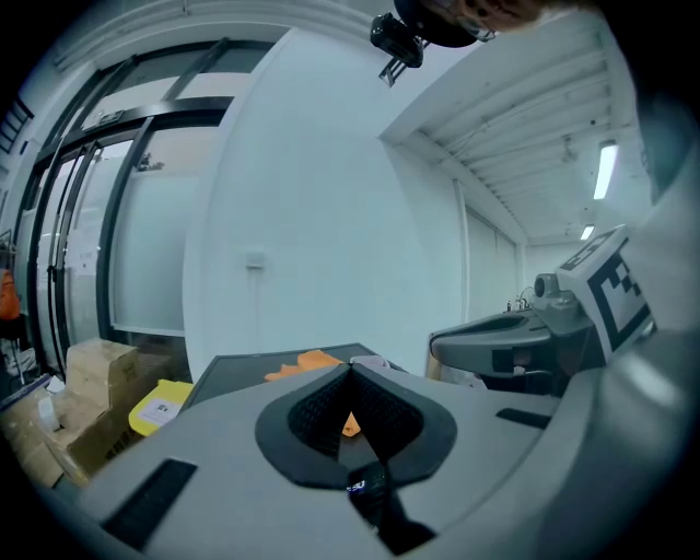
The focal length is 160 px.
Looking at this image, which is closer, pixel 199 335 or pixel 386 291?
pixel 199 335

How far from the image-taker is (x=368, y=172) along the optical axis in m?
1.120

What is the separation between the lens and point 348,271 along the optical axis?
1036 mm

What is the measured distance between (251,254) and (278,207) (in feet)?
1.010

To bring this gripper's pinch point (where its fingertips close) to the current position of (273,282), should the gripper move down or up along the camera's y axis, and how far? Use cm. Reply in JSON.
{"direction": "up", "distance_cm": 4.8}

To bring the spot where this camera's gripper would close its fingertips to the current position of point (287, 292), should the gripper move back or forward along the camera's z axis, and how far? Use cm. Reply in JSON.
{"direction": "forward", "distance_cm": 76.5}

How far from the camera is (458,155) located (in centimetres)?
150.6

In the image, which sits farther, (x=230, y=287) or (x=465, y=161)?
(x=465, y=161)

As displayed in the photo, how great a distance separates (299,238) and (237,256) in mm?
345

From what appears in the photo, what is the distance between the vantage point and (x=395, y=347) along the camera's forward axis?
1.196 meters

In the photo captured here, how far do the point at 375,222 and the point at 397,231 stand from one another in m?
0.207

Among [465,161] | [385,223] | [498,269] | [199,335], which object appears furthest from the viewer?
[498,269]

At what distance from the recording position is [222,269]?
0.727m

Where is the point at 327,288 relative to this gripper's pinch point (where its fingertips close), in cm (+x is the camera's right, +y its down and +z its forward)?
(-13.9, -1.4, 86.5)

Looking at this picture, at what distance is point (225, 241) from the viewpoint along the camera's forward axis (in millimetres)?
733

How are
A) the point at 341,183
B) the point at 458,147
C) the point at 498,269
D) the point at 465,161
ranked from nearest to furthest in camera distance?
the point at 341,183
the point at 458,147
the point at 465,161
the point at 498,269

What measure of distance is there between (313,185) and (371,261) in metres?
0.625

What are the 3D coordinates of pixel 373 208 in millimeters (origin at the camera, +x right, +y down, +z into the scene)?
(172, -530, 1129)

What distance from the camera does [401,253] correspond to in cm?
123.2

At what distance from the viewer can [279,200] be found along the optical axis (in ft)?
2.806

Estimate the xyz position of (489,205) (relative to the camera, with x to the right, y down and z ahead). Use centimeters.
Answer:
(233.8, -128.4, 213.9)

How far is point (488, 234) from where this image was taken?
2274 mm

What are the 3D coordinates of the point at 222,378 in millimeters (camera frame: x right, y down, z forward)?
(-363, 279, 364)

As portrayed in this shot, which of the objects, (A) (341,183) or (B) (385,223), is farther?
(B) (385,223)

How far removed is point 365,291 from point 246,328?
2.439 feet

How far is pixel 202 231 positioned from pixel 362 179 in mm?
1068

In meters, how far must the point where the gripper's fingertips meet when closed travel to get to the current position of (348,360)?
0.526
